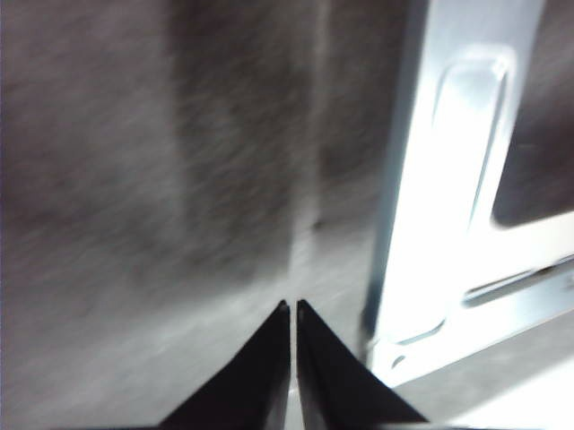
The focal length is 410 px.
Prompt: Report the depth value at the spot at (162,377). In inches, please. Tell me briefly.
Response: In camera coordinates, the spot at (162,377) has a depth of 5.3 inches.

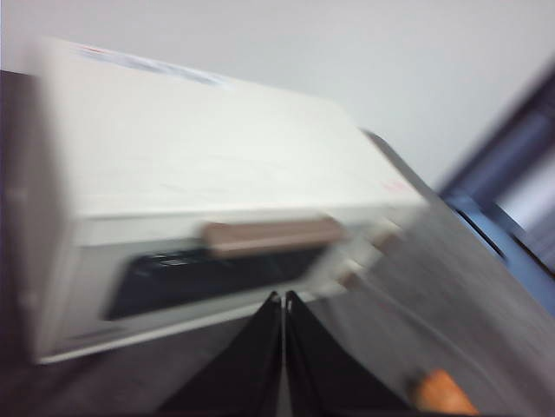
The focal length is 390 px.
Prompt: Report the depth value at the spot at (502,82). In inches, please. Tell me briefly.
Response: In camera coordinates, the spot at (502,82) has a depth of 48.9 inches.

